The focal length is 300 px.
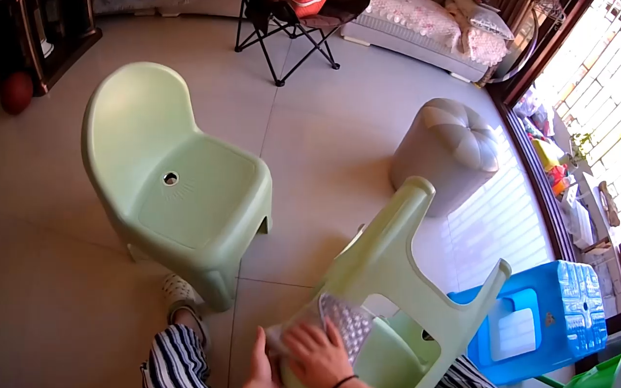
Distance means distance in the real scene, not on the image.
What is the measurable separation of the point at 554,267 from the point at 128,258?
4.101 ft

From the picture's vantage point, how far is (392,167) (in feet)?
3.723

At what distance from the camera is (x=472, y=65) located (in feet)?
5.700

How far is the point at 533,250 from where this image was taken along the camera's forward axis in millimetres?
2147

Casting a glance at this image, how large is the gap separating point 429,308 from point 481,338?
424mm

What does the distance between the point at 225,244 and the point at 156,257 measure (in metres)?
0.186

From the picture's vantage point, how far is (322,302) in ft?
1.667

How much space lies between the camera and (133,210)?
23.60 inches

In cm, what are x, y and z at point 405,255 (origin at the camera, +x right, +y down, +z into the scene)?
(18.6, 12.1, 55.9)

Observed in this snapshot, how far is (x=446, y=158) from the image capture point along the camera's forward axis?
86.8 cm

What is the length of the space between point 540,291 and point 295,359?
2.100 ft

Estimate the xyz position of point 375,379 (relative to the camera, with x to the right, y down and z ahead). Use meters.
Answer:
(0.134, 0.405, 0.552)

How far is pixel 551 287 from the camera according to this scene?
1.799 feet

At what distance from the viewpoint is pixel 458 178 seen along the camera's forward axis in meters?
0.886

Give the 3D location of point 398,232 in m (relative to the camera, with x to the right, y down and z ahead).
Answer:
(0.180, 0.078, 0.589)

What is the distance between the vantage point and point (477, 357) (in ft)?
2.300
